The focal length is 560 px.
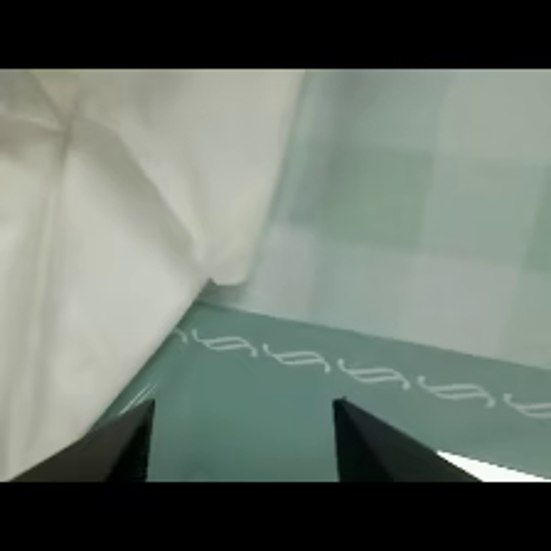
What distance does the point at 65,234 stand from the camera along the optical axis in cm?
28.2

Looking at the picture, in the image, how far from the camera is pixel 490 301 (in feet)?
0.764

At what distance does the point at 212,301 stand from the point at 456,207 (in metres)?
0.117

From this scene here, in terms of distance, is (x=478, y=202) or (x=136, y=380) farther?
(x=136, y=380)

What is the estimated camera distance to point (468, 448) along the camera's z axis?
25.8cm

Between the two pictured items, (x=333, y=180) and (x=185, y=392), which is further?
(x=185, y=392)

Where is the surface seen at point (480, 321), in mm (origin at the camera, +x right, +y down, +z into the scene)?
(102, 6, 237)

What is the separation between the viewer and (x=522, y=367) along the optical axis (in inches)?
9.44

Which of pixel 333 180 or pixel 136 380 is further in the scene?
pixel 136 380

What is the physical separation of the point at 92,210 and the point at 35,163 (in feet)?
0.112

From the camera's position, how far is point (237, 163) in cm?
24.2

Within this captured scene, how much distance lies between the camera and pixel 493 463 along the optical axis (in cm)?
26.0

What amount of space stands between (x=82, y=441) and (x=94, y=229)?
145 millimetres

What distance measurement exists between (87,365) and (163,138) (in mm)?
132

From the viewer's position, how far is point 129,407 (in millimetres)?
313

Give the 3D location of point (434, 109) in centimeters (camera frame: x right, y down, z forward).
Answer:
(7.3, -7.4, 21.2)

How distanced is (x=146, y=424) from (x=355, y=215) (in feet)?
0.403

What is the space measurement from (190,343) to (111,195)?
0.082 m

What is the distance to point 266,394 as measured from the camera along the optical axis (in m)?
0.283

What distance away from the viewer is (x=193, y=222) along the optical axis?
0.849 ft

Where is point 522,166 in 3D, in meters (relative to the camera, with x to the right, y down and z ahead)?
(0.105, -0.052, 0.211)
